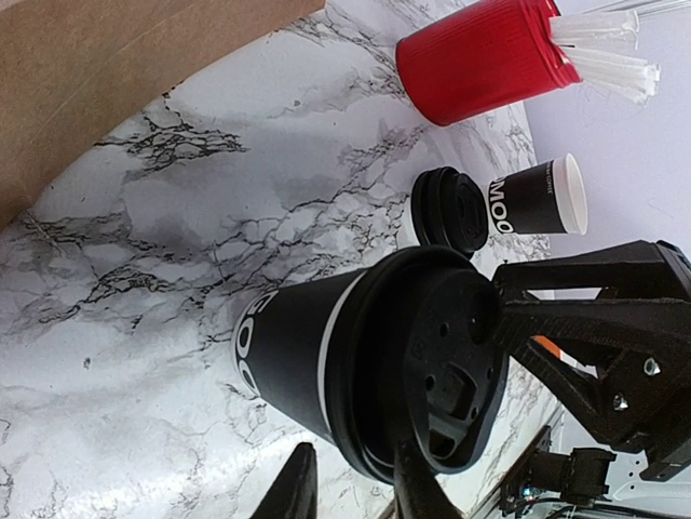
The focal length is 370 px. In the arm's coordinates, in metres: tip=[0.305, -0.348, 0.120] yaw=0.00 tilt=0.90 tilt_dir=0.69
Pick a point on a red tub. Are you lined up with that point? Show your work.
Red tub: pixel (481, 60)
Spot straight below the gripper: (323, 443)
Offset right in the picture ≈ 0.180 m
Offset up in the picture ≈ 0.239 m
Picture right, in the arm's axes = (cos(yaw), sin(yaw)) = (cos(0.00), sin(0.00)) = (1.000, 0.000)
Picture up, in the arm's axes = (-sin(yaw), cos(yaw)) = (0.000, 1.000)
Move = offset right × picture right + offset up × picture up = 0.180 × (1.000, 0.000) + 0.239 × (0.000, 1.000) = (0.180, 0.239) m
Target = tip + move = (0.305, -0.348) + (0.180, 0.239) = (0.485, -0.109) m
Distance to move = √(0.180² + 0.239²) = 0.299 m
Lined up (within 0.02 m)? 0.299 ≥ 0.02, so no
